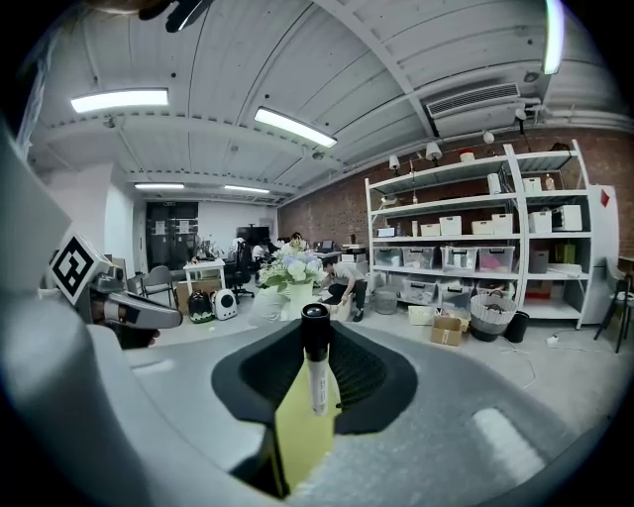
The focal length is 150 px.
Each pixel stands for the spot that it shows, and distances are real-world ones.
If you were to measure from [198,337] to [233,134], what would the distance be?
9.049 ft

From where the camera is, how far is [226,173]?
3174 mm

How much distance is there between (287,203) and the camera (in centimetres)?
506.0

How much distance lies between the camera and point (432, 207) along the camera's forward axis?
1.570 metres

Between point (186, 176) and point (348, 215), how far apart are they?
3.961 meters

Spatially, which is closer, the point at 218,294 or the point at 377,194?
the point at 218,294

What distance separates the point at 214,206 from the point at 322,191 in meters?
3.435

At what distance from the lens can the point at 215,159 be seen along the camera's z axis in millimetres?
2496

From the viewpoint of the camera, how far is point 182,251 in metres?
3.642

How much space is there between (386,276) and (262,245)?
4.171m

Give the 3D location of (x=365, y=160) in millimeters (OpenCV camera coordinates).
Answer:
(953, -1786, 2680)

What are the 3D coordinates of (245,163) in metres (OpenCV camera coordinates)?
(-1.603, -1.910, 2.877)

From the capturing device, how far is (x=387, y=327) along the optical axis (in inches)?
59.58

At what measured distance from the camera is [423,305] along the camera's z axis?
1626 mm

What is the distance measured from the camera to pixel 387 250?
2033 millimetres

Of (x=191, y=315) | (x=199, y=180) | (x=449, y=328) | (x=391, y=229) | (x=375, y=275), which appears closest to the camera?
(x=449, y=328)

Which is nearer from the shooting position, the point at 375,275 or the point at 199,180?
the point at 375,275

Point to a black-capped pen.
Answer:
(315, 381)
